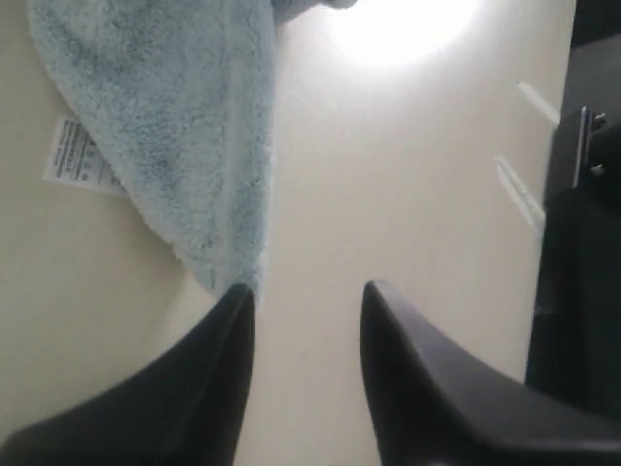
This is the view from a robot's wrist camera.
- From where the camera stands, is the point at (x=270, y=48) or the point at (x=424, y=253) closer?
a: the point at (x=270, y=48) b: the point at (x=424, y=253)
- a
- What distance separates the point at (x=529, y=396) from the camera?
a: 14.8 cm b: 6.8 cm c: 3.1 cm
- b
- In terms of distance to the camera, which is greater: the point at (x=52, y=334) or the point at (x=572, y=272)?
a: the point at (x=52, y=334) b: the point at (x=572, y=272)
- b
